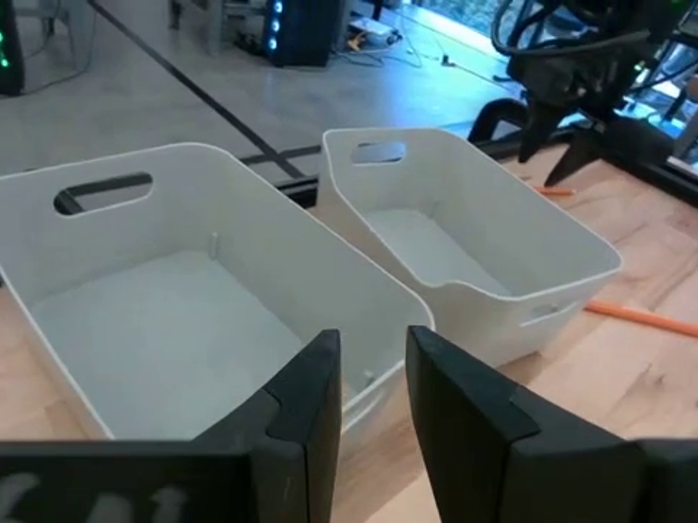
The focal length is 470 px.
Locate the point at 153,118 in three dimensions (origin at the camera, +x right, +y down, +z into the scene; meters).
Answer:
(-0.941, -0.688, 2.220)

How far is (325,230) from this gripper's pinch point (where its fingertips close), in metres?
0.149

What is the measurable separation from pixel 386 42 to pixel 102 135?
275.5cm

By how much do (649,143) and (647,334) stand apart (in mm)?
167

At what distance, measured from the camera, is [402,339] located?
9.25 inches

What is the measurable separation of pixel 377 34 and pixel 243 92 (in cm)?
163.4

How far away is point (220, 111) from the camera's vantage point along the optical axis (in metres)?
2.448

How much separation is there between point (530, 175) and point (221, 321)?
18.21 inches

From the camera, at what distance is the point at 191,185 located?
0.978 feet

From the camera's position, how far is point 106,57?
2650 mm

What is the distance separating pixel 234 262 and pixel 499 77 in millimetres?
4203

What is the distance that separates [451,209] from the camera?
0.428 m

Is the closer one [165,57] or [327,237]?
[327,237]

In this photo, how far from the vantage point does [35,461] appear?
0.113 ft

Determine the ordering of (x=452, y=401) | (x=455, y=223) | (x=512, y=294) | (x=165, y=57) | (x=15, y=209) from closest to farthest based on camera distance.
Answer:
(x=452, y=401), (x=15, y=209), (x=512, y=294), (x=455, y=223), (x=165, y=57)

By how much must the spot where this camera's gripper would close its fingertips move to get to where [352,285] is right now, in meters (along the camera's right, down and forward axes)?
(-0.004, -0.008, 0.140)

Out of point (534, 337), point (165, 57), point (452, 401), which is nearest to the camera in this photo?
point (452, 401)

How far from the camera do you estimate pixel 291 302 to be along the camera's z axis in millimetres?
289

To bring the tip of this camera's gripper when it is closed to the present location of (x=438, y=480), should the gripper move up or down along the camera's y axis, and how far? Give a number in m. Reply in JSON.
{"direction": "down", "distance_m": 0.019}

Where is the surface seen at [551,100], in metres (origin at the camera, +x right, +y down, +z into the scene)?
(0.194, -0.155, 0.462)

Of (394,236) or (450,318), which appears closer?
(450,318)

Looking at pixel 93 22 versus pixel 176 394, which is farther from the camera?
pixel 93 22

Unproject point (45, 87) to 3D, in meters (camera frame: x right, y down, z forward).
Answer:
(-1.475, -0.845, 2.214)

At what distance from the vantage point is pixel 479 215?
16.10 inches

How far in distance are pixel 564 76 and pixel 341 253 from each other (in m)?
0.309

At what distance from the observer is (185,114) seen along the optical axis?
7.658ft

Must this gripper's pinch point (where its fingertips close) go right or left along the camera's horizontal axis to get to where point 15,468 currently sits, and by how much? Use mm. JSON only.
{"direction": "left", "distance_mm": 31}
